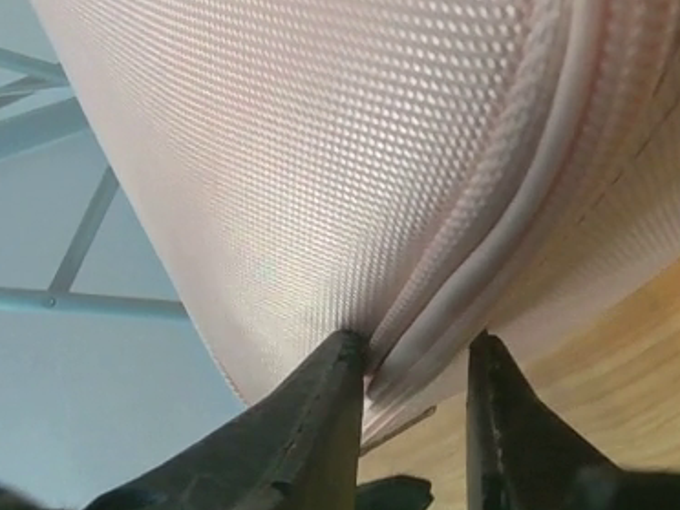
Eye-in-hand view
In terms of distance to the camera, which is greater: the case at 364,55 or the spot at 357,361?
=> spot at 357,361
Please give distance of the spot at 448,315 from the case at 364,55. Report lengths in cm.
=> 4.0
From this vantage point, how far off is the spot at 499,4, in cm?
=> 8.1
